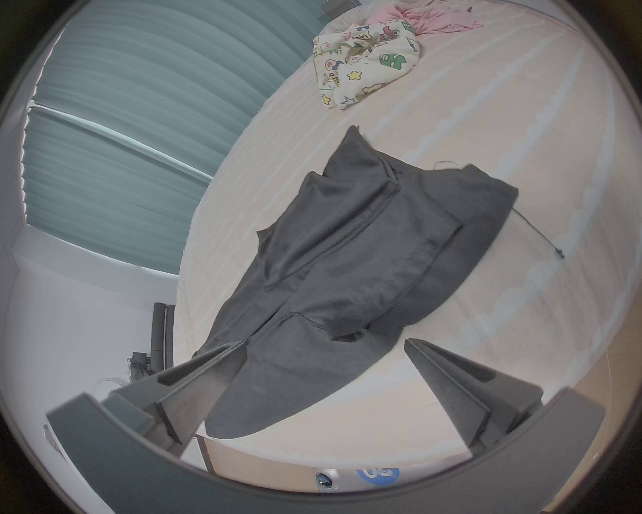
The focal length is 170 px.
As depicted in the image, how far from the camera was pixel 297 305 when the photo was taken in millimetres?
181

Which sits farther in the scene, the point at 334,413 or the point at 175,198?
the point at 175,198

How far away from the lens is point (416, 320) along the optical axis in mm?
110

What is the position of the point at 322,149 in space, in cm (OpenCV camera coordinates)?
(0.3, -17.3, 25.2)

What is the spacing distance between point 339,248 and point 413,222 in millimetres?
70

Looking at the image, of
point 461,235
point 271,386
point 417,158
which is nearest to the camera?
point 461,235

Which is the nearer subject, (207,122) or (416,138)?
(416,138)

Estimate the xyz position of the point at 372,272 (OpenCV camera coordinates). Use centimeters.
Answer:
(4.1, 1.2, 13.5)

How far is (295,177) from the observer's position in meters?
0.279

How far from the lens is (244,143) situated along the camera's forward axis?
726 millimetres

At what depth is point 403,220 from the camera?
129 millimetres

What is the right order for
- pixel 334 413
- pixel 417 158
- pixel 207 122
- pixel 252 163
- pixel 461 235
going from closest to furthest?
pixel 461 235, pixel 334 413, pixel 417 158, pixel 252 163, pixel 207 122

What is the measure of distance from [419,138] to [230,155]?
1.120 m

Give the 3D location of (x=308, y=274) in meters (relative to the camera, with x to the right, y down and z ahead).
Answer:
(-0.013, 0.019, 0.183)

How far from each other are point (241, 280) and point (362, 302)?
0.245m

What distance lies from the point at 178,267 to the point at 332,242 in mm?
2669

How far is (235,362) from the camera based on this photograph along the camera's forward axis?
77 millimetres

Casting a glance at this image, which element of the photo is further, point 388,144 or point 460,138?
point 388,144

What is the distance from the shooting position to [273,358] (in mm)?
185

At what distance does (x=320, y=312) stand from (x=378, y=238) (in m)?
0.083

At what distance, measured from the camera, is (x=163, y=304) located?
5.469 feet

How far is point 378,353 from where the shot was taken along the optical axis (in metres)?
0.118

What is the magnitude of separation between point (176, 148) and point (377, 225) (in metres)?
1.762
